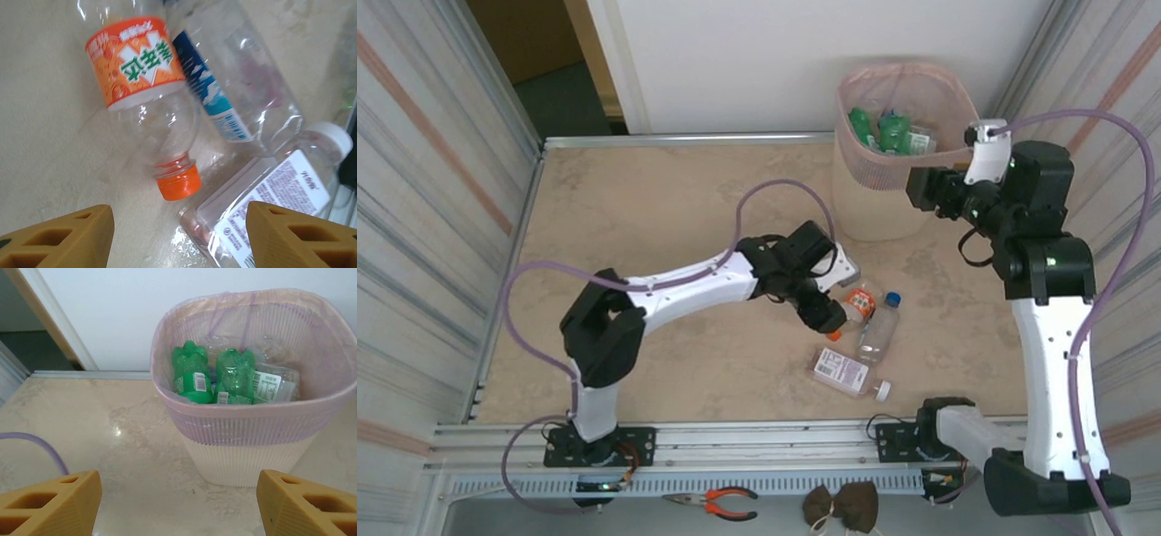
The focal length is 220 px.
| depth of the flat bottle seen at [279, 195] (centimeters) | 17 |
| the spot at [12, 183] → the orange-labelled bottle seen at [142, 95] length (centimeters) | 12 |
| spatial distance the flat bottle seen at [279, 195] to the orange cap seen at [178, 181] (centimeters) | 8 |
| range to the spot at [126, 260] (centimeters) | 17 |
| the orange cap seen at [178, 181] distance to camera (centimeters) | 14 |
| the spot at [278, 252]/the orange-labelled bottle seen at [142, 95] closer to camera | spot at [278, 252] |
